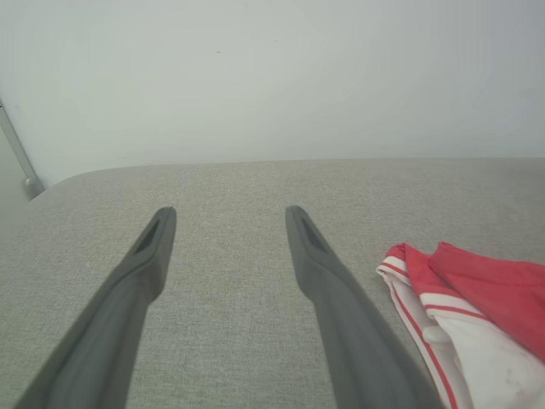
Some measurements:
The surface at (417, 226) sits 305 millimeters from the camera.
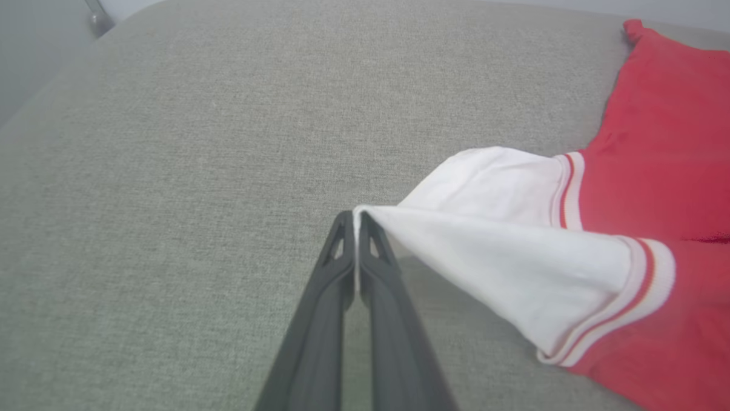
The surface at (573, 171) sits 172 millimeters from the camera.
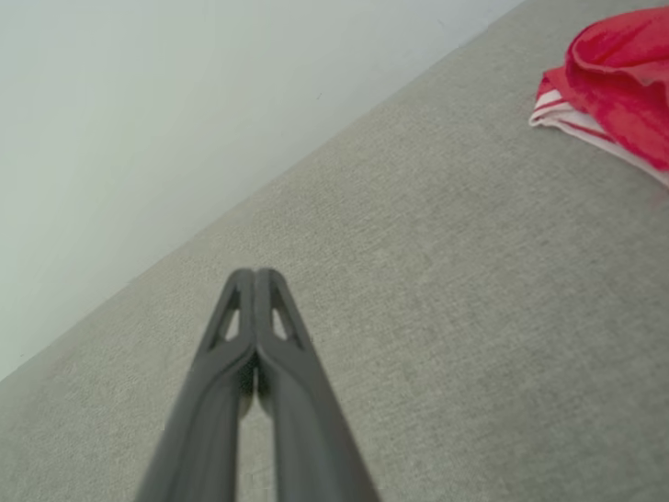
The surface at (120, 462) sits 265 millimeters from the camera.
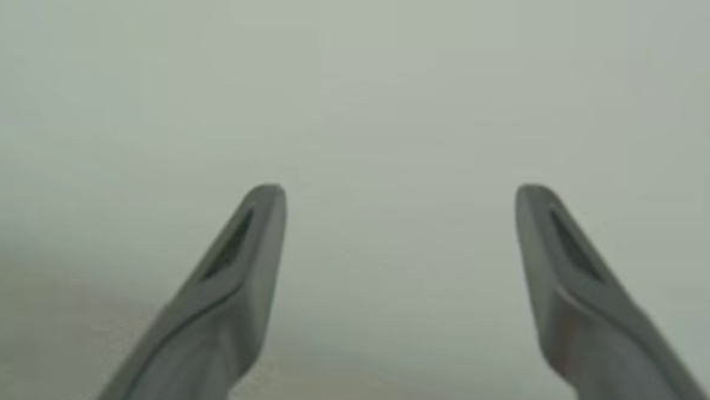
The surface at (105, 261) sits 783 millimeters from the camera.
